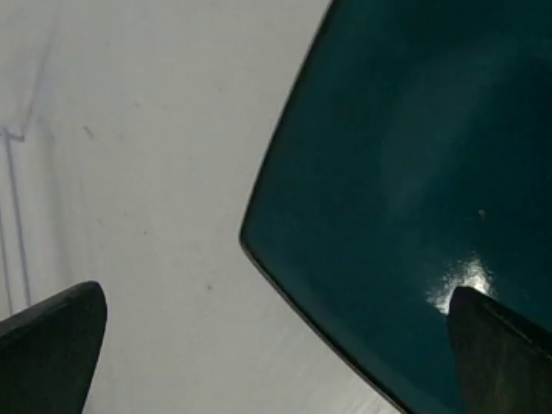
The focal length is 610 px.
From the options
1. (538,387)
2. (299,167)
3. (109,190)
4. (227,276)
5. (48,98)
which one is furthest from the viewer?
(48,98)

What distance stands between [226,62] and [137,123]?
0.212 feet

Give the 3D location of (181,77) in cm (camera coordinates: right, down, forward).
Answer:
(-4.4, -6.1, 28.9)

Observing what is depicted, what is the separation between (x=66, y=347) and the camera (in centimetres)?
12.7

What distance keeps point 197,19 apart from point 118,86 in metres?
0.062

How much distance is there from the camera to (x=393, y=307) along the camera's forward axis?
217mm

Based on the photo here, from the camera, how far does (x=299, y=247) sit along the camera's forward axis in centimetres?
24.0

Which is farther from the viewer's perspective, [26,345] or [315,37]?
[315,37]

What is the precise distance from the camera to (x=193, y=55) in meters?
0.283

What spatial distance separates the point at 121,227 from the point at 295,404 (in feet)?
0.433

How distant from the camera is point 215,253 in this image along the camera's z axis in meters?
0.278

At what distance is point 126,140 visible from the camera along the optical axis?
0.314 m

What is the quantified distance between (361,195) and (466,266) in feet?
0.153

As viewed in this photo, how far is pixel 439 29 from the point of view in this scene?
0.667 ft

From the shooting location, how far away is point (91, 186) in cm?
33.3

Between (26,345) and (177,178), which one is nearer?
(26,345)

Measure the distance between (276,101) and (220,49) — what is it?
0.136 ft

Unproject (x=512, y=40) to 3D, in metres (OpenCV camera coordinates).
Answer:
(0.076, -0.053, 0.190)

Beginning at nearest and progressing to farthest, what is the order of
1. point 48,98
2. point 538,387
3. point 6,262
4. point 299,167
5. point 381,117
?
point 538,387
point 381,117
point 299,167
point 48,98
point 6,262

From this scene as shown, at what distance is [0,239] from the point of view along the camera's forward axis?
1.270 ft

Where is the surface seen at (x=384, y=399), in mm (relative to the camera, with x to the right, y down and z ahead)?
(41, 74, 227)

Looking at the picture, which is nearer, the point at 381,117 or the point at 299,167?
the point at 381,117

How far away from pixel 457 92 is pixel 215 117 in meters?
0.116
